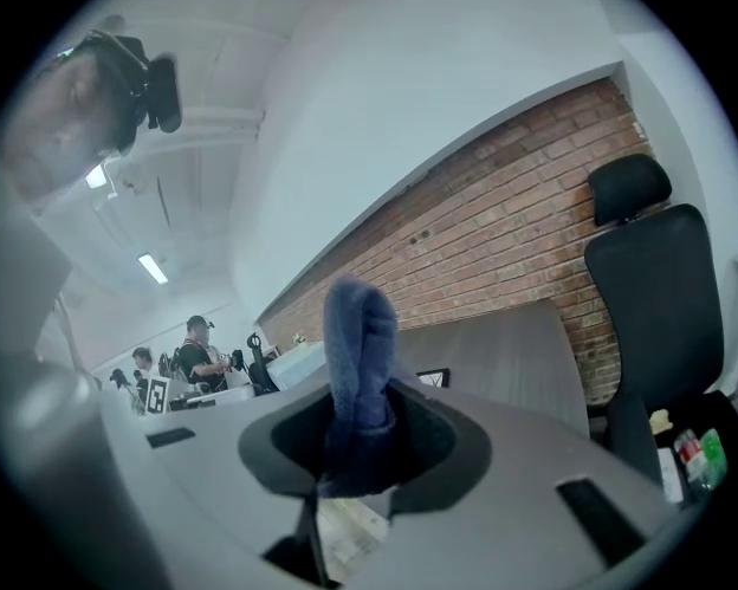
**So is the surface at column 414, row 278 further from the camera than 55cm, would you say?**
Yep.

**For the surface at column 283, row 329 and the surface at column 498, row 154, how much farther from the camera is the first? Measure in centimetres.**
218.6cm.

**Find the distance between the surface at column 314, row 240 and the camera. Measure in centimetres.**
111.6cm.

**The surface at column 295, row 338 — depth? Measure in centimetres.**
187.6cm.

**Figure out whether the surface at column 414, row 330 or the surface at column 335, row 255 is nearer the camera.**
The surface at column 414, row 330.

